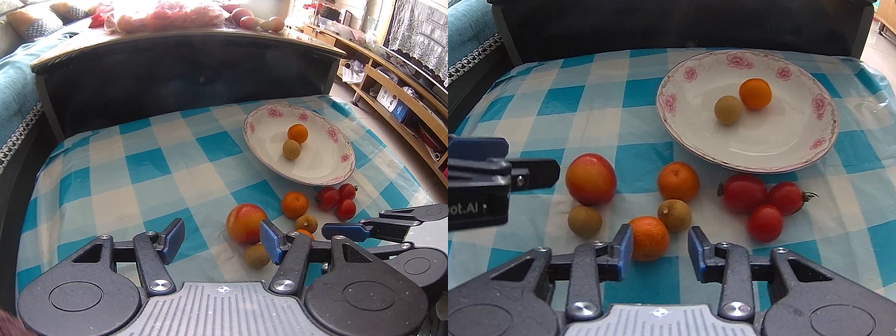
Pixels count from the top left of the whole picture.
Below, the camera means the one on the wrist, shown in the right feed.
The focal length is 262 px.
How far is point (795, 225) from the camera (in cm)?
18.0
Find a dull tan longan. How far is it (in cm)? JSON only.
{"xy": [728, 110], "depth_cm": 22.5}
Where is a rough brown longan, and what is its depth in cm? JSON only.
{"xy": [675, 215], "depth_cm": 17.7}
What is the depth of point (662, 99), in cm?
23.4
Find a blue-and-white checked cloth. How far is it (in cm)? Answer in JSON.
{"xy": [573, 103], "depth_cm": 29.0}
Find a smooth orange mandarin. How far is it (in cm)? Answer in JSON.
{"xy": [756, 93], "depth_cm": 22.9}
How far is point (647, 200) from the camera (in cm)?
20.9
